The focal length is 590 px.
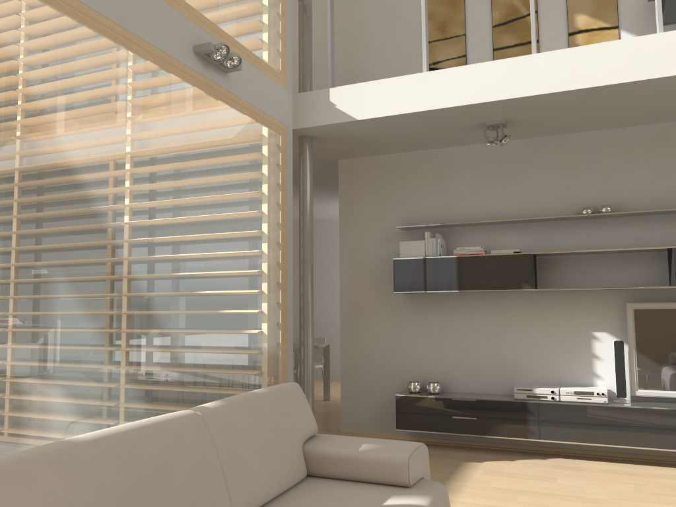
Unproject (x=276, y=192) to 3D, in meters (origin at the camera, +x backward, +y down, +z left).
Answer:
(-4.56, -0.48, 0.48)

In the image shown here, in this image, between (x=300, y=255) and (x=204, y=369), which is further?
(x=300, y=255)

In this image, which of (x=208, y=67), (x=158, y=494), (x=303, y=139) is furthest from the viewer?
(x=303, y=139)

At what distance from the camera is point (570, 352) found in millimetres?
4907

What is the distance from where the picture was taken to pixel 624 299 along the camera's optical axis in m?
4.78

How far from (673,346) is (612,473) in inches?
43.3

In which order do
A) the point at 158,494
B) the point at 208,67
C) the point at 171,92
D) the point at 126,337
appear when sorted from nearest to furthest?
the point at 158,494
the point at 126,337
the point at 171,92
the point at 208,67

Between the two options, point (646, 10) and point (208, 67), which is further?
point (646, 10)

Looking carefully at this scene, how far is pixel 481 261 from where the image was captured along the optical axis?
495 centimetres

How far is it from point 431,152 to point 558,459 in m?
2.87

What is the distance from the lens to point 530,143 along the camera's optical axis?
5169mm

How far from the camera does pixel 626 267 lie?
189 inches

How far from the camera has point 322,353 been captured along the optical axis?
26.5 ft

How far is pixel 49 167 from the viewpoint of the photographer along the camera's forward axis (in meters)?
2.61

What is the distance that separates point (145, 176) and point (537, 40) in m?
3.77

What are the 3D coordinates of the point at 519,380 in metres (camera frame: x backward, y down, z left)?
(-5.05, 1.10, -1.56)

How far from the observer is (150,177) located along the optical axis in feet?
10.6

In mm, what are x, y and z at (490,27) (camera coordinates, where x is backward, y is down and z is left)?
(-5393, -2083, -1402)

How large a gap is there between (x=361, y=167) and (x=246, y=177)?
6.14 feet

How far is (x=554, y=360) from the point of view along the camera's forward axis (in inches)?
195

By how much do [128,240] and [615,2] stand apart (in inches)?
176

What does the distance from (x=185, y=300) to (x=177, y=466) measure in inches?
61.9

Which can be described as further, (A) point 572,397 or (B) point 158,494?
(A) point 572,397
